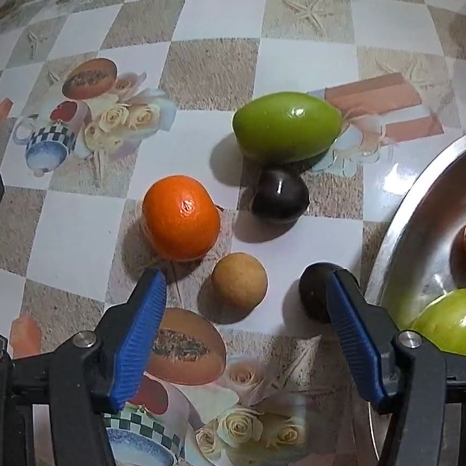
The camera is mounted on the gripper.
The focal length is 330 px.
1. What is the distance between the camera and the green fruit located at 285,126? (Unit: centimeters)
Its depth is about 15.2 centimeters.
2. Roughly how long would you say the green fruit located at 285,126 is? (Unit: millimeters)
55 millimeters or so.
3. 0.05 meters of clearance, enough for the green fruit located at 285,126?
Yes.
